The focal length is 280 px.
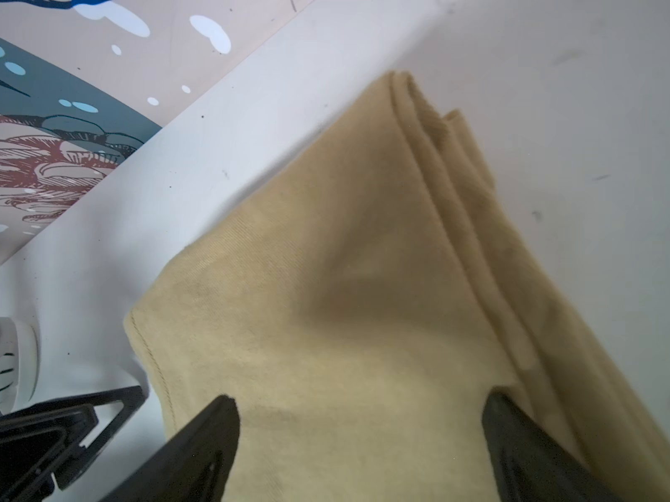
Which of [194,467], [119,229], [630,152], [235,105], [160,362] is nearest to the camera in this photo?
[194,467]

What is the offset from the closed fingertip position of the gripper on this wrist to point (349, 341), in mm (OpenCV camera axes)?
(-1, -11, 35)

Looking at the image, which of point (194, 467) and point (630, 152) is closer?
point (194, 467)

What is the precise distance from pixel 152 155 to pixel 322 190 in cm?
23.4

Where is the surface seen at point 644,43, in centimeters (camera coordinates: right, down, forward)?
(11.6, -7.2, 9.6)

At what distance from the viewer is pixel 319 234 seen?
142mm

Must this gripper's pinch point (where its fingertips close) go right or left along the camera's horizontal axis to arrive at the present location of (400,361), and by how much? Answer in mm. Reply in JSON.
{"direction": "right", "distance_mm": 20}

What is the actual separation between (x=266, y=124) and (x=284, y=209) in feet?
0.271

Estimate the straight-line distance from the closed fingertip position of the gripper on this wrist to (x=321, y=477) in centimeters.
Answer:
6.4

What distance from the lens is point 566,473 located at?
5.8cm

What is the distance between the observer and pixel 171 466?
0.068 m

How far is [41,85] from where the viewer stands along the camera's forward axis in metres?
0.247

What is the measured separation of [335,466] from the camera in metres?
0.130

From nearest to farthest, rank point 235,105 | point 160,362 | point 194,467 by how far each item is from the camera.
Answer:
point 194,467 → point 160,362 → point 235,105

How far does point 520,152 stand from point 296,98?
0.456 feet

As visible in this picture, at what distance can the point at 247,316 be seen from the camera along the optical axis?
0.161m

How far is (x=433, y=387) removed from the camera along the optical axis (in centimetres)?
10.8

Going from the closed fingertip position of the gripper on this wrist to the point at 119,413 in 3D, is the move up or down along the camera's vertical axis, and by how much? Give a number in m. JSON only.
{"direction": "down", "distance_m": 0.075}

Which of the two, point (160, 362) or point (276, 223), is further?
point (160, 362)

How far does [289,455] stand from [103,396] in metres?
0.176

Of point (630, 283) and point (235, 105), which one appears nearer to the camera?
point (630, 283)

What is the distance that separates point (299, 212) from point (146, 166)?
229 millimetres

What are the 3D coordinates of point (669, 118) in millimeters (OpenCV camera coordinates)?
(119, -44, 91)

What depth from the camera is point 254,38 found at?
21.8 centimetres

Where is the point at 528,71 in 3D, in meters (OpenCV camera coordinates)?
(0.084, -0.073, 0.116)

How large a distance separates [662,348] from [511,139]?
0.090 metres

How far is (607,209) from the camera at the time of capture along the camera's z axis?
99 mm
